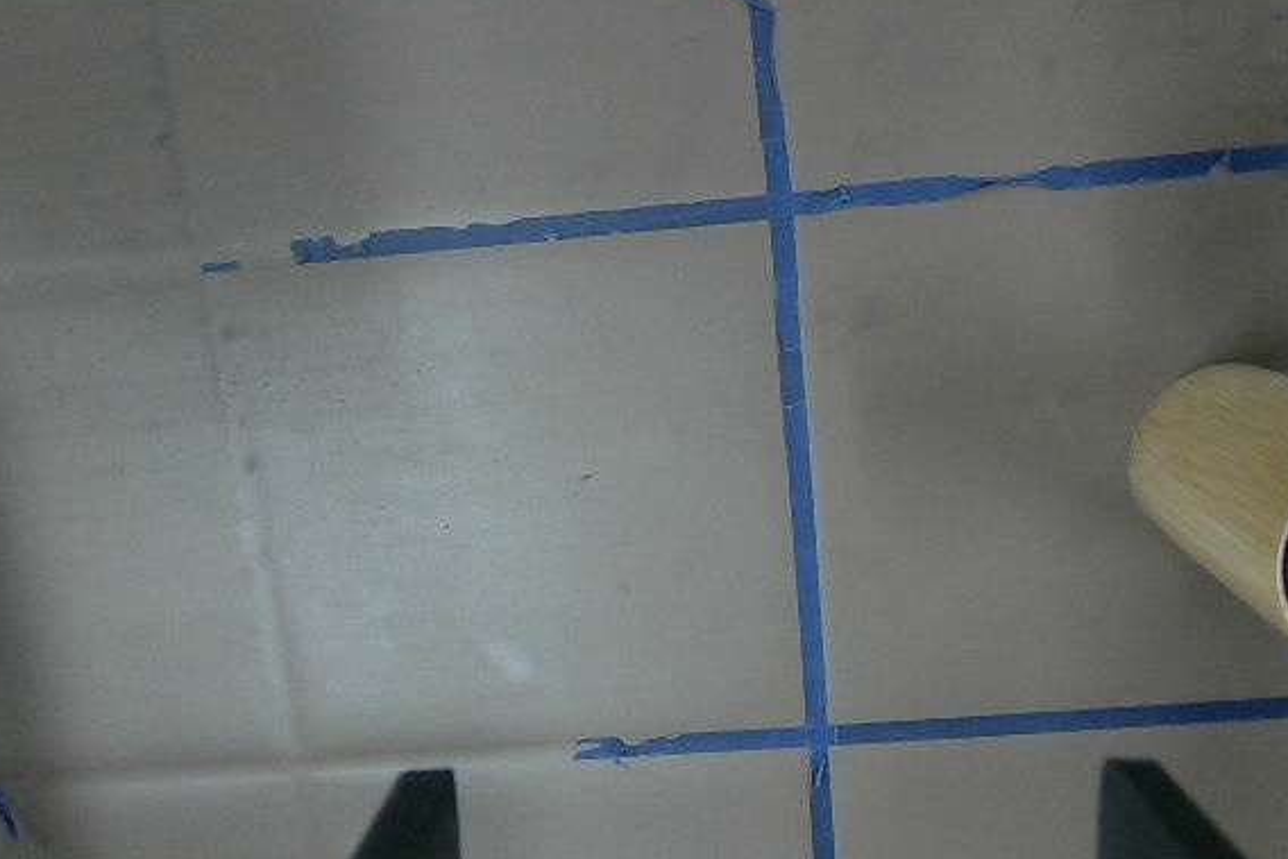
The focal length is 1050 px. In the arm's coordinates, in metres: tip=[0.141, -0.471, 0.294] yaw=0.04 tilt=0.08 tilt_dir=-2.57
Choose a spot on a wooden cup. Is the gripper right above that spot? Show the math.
Wooden cup: at (1236, 443)
Going straight down, the gripper lands at: (768, 451)
Offset right in the picture ≈ 0.165 m
Offset up in the picture ≈ 0.014 m
Picture right, in the arm's axes = (cos(yaw), sin(yaw)) = (cos(0.04), sin(0.04)) = (0.999, 0.040)
Picture up, in the arm's axes = (-sin(yaw), cos(yaw)) = (-0.040, 0.999)
Move = offset right × picture right + offset up × picture up = 0.165 × (0.999, 0.040) + 0.014 × (-0.040, 0.999) = (0.164, 0.021) m
Goal = tip + move = (0.141, -0.471) + (0.164, 0.021) = (0.305, -0.450) m
Distance to move = √(0.164² + 0.021²) = 0.165 m
Lined up (within 0.02 m)? 0.165 ≥ 0.02, so no
